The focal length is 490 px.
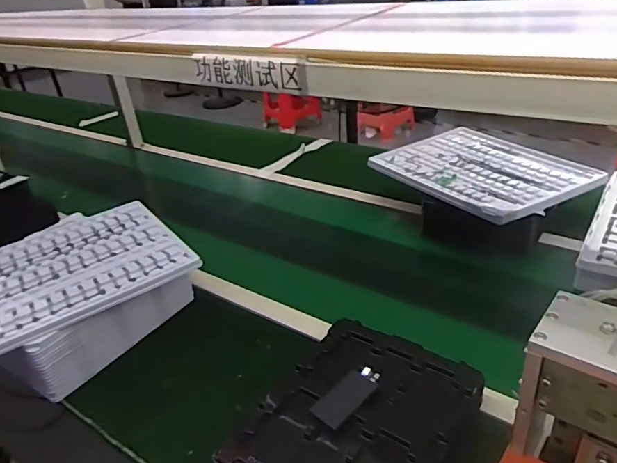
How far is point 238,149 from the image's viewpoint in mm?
1863

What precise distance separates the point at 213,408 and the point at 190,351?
134mm

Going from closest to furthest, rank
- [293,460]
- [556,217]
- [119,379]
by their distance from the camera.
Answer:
[293,460] → [119,379] → [556,217]

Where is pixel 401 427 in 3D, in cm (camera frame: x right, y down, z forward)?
(10.7, 22.6, 56.4)

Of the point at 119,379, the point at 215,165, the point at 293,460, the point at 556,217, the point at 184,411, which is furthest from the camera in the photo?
the point at 215,165

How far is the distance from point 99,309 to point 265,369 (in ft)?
0.861

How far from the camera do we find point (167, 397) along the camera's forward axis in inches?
28.18

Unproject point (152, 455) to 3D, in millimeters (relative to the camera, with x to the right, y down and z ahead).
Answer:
(-200, 288, 631)

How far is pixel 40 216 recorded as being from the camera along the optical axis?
1072mm

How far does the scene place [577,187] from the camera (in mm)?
927

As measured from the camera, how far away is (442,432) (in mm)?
556

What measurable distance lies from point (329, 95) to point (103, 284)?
455 millimetres

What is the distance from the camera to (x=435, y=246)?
103.7 centimetres

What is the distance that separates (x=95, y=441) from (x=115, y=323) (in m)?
0.174

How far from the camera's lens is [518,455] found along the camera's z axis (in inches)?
17.70

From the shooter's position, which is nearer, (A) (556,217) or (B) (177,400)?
(B) (177,400)

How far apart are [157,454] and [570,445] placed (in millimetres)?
481

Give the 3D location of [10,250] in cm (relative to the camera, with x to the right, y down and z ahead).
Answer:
(-52.5, 3.3, 87.3)

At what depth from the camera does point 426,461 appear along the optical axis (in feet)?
1.723

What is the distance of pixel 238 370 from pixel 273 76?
1.390 feet

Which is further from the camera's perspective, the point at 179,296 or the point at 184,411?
the point at 179,296

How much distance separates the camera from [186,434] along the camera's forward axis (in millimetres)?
653
